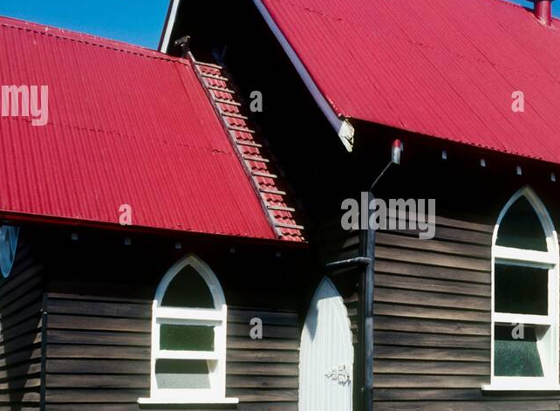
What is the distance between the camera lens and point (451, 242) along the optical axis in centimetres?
1192

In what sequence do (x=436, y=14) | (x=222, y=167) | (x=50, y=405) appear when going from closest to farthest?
1. (x=50, y=405)
2. (x=222, y=167)
3. (x=436, y=14)

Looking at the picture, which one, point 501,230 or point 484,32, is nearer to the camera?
point 501,230

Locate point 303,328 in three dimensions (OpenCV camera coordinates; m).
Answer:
(0.32, 1.63, 12.59)

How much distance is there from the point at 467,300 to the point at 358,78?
3.17m

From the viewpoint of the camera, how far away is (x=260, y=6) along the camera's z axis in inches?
528

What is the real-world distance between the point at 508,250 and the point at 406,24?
173 inches

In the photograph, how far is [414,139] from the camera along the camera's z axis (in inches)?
449

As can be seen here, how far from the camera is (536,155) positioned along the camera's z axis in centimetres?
1227

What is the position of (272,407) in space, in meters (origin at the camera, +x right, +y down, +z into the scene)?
(-0.10, 2.62, 12.26)

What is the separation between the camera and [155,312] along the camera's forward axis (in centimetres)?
1155

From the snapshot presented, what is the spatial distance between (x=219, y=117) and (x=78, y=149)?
104 inches

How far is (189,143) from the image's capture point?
13440 millimetres

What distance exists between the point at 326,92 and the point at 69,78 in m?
4.38

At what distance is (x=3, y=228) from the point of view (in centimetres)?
1398

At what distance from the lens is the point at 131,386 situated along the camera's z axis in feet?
37.0

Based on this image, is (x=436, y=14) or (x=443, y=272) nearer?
(x=443, y=272)

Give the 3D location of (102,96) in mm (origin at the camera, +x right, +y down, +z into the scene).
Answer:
(-2475, -1525, 13847)

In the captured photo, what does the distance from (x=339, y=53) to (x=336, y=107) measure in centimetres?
196

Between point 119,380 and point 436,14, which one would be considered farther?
point 436,14

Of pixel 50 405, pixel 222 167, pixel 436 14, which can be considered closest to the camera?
pixel 50 405

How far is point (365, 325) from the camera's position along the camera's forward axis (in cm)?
1106

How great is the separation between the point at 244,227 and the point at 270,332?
1440mm
